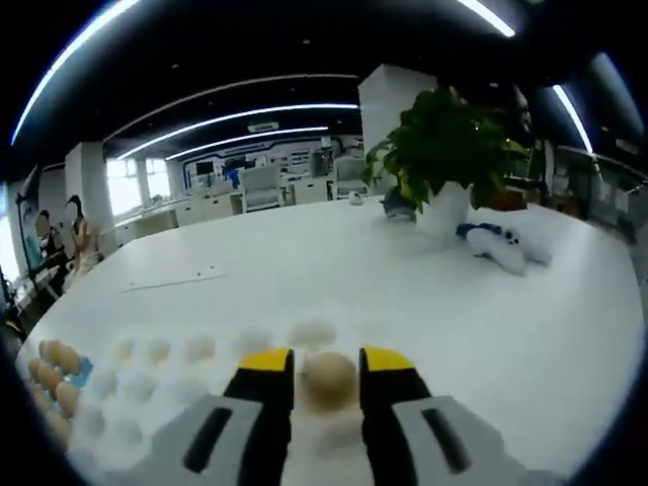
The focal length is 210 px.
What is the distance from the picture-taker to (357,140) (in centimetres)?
592.2

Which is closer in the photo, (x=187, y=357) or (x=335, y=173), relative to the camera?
(x=187, y=357)

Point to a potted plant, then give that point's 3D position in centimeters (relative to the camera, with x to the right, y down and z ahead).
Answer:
(444, 162), at (21.6, -16.1, 32.2)

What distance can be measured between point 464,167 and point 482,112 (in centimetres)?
12.9

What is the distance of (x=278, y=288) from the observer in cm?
30.6

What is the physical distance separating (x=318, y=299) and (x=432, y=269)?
0.187 meters

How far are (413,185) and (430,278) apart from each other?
188 mm

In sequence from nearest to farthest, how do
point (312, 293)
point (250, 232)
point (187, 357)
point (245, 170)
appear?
point (187, 357)
point (312, 293)
point (250, 232)
point (245, 170)

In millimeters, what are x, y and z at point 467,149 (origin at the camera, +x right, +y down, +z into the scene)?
(258, -186, 296)

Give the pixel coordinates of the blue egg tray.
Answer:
(84, 370)

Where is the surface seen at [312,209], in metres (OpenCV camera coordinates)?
(-0.056, -0.160, 0.815)

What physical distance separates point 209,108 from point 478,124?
16.085 ft

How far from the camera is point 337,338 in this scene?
0.203 m

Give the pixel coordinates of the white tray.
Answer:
[183,381]

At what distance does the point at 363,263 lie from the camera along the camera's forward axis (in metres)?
0.356

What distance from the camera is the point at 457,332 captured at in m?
0.184

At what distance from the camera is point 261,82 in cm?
271.4

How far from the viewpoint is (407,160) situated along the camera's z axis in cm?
35.1

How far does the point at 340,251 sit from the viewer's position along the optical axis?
410 millimetres

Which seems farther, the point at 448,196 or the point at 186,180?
the point at 186,180
